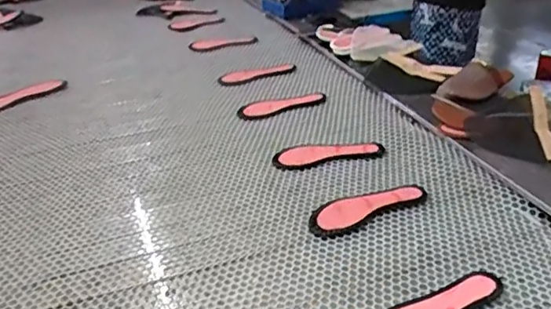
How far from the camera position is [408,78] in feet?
4.776

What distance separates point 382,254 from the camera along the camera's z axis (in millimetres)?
882

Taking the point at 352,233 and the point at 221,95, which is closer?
the point at 352,233

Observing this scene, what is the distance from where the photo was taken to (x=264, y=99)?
1388mm

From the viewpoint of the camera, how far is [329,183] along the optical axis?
105.4 centimetres

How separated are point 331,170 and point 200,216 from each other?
281 mm

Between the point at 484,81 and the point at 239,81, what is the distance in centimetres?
64.1

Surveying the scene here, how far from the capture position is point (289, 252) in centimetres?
89.9

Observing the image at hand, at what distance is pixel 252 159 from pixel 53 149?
467mm

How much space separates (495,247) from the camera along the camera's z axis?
885mm

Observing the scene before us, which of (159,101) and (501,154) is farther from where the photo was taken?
(159,101)

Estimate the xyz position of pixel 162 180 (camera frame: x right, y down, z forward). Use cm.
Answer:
(-22.5, 5.2, 109.5)

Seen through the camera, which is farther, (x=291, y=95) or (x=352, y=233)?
(x=291, y=95)

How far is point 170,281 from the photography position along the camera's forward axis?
2.798 feet

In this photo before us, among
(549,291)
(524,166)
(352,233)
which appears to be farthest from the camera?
(524,166)

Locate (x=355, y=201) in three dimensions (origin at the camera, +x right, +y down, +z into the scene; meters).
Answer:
(0.145, 0.086, 0.996)

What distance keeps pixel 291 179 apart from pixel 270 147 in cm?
11.2

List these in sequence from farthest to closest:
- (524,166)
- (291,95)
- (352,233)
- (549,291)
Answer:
(291,95) → (524,166) → (352,233) → (549,291)

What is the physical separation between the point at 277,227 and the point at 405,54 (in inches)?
31.21

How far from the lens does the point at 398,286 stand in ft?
2.693

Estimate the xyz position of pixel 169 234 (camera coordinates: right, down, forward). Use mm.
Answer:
(-184, 139, 948)

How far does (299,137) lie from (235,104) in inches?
9.47

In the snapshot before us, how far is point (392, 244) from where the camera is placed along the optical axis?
2.959 ft
